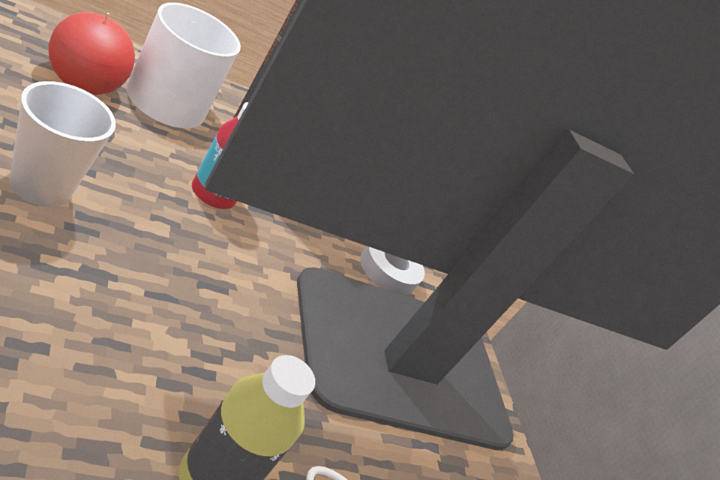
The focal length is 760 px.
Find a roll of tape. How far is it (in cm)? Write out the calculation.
Location: (390, 274)
Endpoints: (360, 262), (419, 282)
Span in the image = sqrt((419 - 360)^2 + (282 - 262)^2) = 62 px
True span: about 6.6 cm
Distance from the camera = focal length * true span / span in the image = 760 * 6.6 / 62 = 80.9 cm
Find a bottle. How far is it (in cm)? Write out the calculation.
Location: (252, 425)
Endpoints: (220, 405), (286, 452)
Span in the image = sqrt((286 - 220)^2 + (452 - 405)^2) = 81 px
True span: about 5.1 cm
Distance from the camera = focal length * true span / span in the image = 760 * 5.1 / 81 = 47.9 cm
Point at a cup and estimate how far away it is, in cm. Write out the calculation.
Location: (51, 151)
Endpoints: (53, 206), (72, 86)
Span in the image = sqrt((72 - 53)^2 + (206 - 86)^2) = 121 px
True span: about 10.1 cm
Distance from the camera = focal length * true span / span in the image = 760 * 10.1 / 121 = 63.4 cm
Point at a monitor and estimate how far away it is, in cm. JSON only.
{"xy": [487, 184], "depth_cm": 59.6}
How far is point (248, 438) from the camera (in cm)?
46.5
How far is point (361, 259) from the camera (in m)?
0.816
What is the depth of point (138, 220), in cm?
68.0
